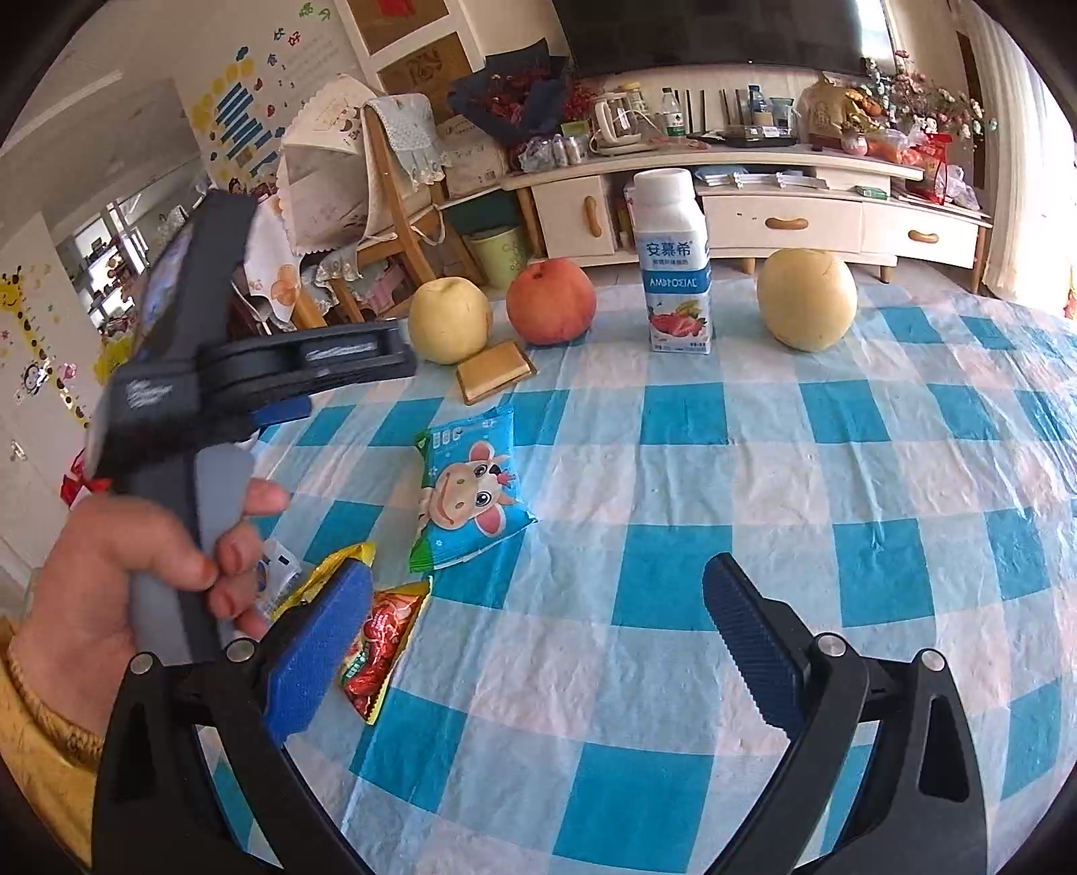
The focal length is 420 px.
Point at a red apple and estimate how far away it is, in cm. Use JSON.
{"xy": [551, 302], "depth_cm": 31.4}
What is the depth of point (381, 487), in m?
0.286
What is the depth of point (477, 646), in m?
0.185
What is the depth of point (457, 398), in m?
0.335
